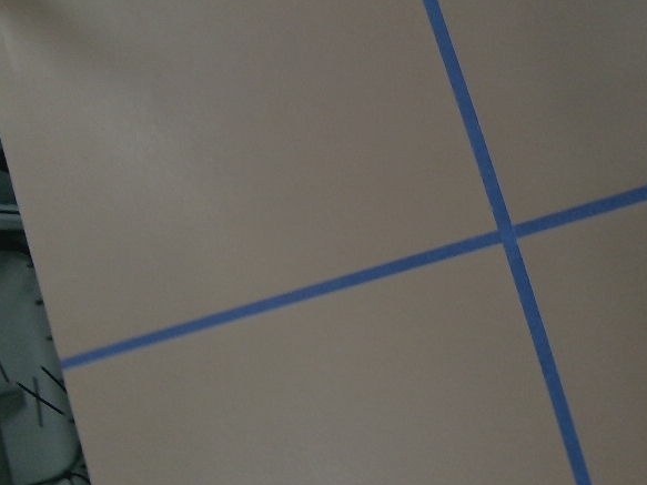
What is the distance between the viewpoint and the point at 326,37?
39.6 cm

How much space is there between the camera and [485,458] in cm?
37.3

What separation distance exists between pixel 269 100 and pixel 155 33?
109mm

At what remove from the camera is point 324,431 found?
39.3cm

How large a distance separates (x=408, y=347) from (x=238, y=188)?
18.0 cm

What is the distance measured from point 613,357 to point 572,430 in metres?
0.059

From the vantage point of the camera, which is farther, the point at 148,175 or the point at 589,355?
the point at 148,175

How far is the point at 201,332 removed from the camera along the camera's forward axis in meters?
0.410

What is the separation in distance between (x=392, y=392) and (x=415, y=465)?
0.186 feet

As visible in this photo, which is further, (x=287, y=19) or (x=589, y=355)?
(x=287, y=19)

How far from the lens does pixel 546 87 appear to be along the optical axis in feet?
1.213

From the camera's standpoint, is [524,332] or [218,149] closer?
[524,332]

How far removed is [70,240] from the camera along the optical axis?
43.0 centimetres

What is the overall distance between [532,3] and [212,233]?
29.3 centimetres

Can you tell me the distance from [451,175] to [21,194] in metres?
0.351

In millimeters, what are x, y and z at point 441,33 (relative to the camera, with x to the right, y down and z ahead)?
(87, -154, 382)

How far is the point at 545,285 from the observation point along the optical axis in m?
0.368

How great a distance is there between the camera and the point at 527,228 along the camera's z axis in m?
0.370

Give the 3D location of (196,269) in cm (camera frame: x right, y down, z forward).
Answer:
(-10.0, 2.1, 41.1)

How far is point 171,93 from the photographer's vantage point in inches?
16.40

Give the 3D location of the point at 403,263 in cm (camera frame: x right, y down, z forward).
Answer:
(6.0, 1.6, 38.5)
